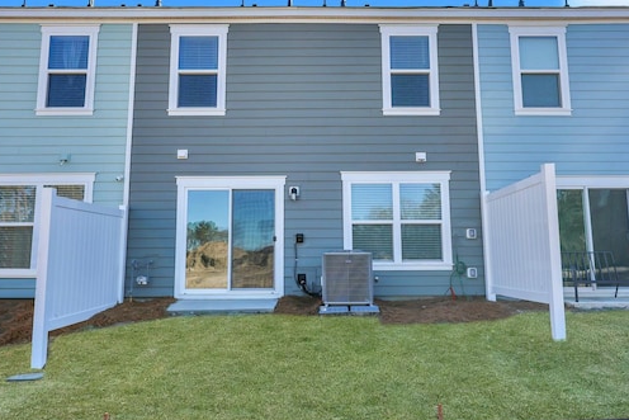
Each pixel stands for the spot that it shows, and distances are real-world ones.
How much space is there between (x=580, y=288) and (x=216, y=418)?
257 inches

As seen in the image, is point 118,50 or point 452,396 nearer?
point 452,396

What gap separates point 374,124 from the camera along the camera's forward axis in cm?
783

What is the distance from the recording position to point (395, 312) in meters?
6.58

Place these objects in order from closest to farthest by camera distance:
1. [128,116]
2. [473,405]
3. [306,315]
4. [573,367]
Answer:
[473,405], [573,367], [306,315], [128,116]

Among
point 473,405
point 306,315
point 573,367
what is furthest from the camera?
point 306,315

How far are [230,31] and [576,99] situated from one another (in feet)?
20.4

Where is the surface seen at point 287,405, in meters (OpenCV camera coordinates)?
(-0.23, 1.64, 3.84)

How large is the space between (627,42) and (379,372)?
7.60m

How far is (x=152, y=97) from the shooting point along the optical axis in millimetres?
7745

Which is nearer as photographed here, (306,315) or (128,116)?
(306,315)

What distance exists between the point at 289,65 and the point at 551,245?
16.6 feet

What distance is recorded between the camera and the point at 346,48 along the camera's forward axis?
26.0 feet

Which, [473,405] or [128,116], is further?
[128,116]

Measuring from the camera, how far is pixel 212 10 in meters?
7.72

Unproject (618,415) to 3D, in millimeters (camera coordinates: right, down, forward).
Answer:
(2376, 1605, 3629)

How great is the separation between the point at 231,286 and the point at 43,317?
10.1 ft

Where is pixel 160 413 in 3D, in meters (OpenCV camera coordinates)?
(-1.26, 1.66, 3.71)

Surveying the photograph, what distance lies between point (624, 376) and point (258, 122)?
6.04 metres

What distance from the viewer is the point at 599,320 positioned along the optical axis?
6.01 metres

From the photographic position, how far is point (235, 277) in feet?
24.8

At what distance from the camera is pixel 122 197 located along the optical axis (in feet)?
24.7

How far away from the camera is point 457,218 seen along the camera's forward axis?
7696 millimetres
